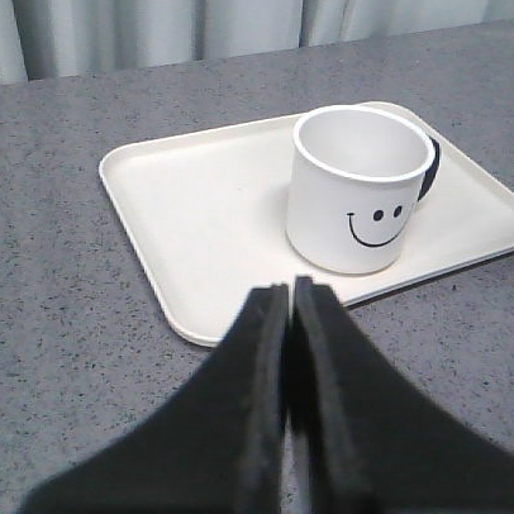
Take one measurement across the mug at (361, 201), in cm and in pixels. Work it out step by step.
Real span ~ 11.6 cm
Opposite edges: (356, 272), (369, 108)
Apparent span = sqrt((369 - 356)**2 + (272 - 108)**2) = 165 px
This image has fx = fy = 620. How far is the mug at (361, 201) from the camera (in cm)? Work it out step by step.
Distance = focal length * real span / apparent span = 620 * 11.6 / 165 = 43.6 cm
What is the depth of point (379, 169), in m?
0.46
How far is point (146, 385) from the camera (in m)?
0.35
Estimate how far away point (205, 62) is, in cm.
67.6
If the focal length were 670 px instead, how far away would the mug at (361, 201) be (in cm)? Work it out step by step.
Distance = focal length * real span / apparent span = 670 * 11.6 / 165 = 47.1 cm
